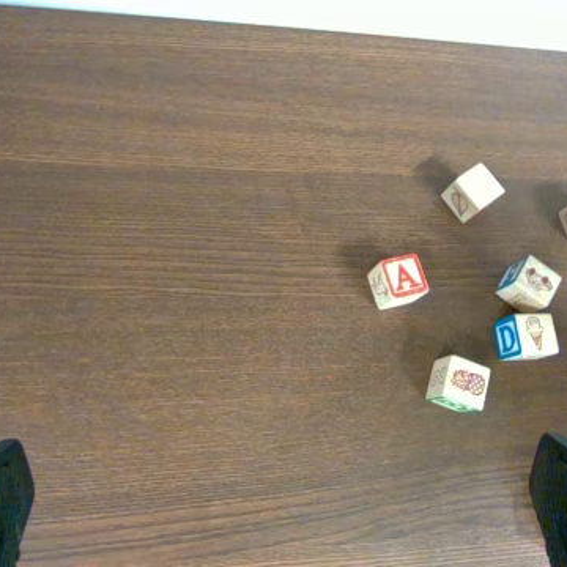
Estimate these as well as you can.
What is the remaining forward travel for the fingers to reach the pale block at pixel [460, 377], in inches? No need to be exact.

9 inches

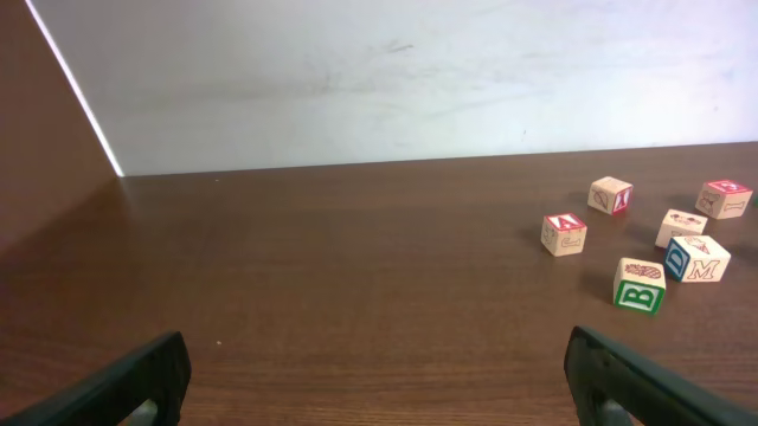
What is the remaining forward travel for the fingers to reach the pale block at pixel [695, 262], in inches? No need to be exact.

8 inches

